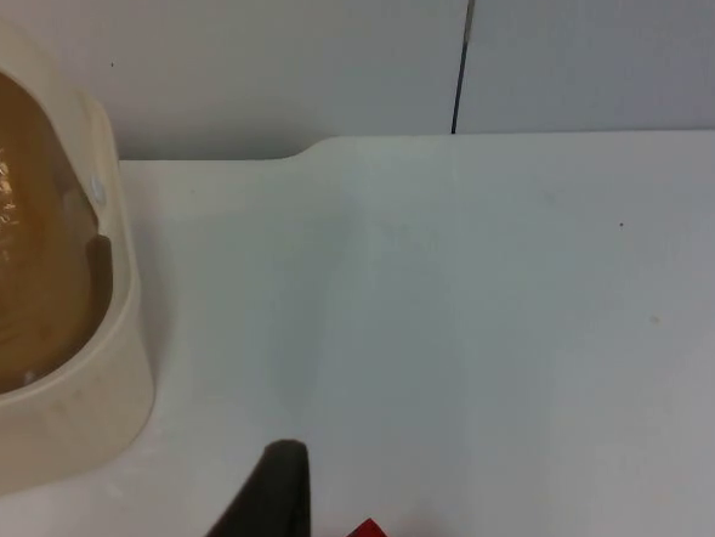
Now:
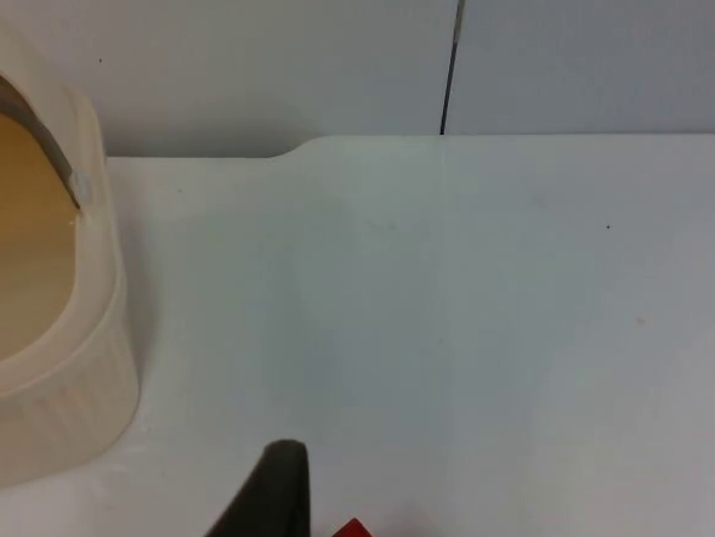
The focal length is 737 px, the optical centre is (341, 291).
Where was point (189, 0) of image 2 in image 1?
[200, 3]
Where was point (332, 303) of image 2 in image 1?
[344, 303]
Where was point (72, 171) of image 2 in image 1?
[86, 175]
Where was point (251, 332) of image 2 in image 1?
[264, 333]
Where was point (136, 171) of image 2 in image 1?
[148, 174]
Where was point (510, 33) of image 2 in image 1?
[520, 32]
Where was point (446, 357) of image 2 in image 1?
[458, 357]
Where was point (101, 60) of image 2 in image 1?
[112, 63]
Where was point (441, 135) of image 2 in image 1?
[452, 134]
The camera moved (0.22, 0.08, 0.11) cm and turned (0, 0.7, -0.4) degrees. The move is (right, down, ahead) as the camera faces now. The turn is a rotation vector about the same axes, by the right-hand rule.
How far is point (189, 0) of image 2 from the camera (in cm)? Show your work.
Same point in image 1: (200, 3)
Lens distortion: small
With the camera's turn undone = (200, 3) rotated by (0, -0.7, 0.4) degrees = (193, 1)
Shift in x = 193 - 189 = 4 px, too small to triangulate
Depth ≈ 57.3 cm
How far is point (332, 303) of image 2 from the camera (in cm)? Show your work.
Same point in image 1: (344, 303)
Lens distortion: small
With the camera's turn undone = (344, 303) rotated by (0, -0.7, 0.4) degrees = (335, 303)
Shift in x = 335 - 332 = 3 px, too small to triangulate
Depth ≈ 56.8 cm
